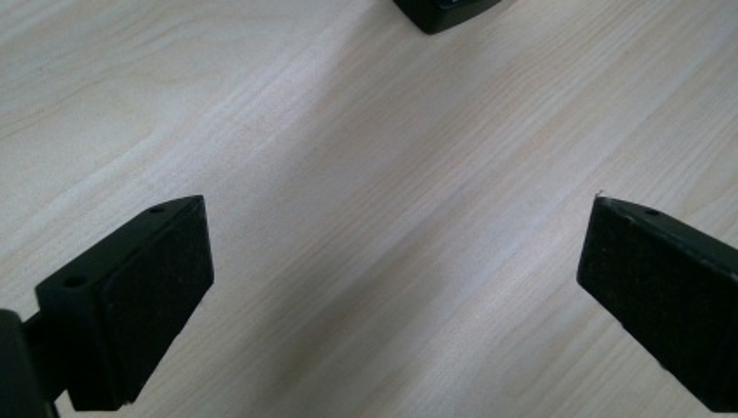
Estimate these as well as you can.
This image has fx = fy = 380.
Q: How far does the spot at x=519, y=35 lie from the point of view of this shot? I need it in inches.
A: In this image, the depth of the spot at x=519, y=35 is roughly 6.5 inches.
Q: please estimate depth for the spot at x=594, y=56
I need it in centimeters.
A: The spot at x=594, y=56 is at a depth of 16.7 centimeters.
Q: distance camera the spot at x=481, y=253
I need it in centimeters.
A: The range from the camera to the spot at x=481, y=253 is 14.5 centimeters.
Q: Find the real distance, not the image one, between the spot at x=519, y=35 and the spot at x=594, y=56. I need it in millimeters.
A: Taking depth into account, the spot at x=519, y=35 and the spot at x=594, y=56 are 36 millimeters apart.
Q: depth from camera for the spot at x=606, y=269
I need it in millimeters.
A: The distance from the camera to the spot at x=606, y=269 is 85 millimeters.
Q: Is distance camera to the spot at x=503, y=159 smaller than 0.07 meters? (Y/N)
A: N
